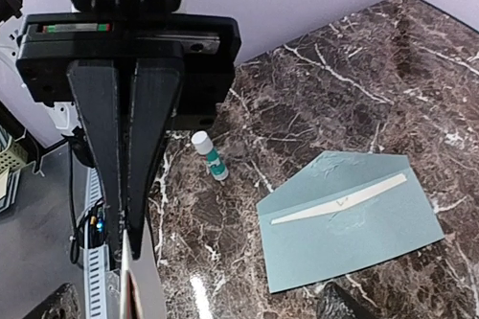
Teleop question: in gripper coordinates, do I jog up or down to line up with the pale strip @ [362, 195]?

down

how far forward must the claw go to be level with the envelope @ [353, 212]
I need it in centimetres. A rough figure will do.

around 23 cm

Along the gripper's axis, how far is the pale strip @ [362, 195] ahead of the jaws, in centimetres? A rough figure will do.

around 25 cm

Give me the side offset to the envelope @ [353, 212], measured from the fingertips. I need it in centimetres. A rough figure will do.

19 cm to the right

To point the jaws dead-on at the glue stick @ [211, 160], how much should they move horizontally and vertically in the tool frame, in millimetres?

18 mm to the right and 143 mm down

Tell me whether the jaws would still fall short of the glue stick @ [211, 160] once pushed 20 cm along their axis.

yes

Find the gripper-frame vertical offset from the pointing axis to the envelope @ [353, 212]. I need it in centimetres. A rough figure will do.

16 cm down

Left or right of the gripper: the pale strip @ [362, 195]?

right

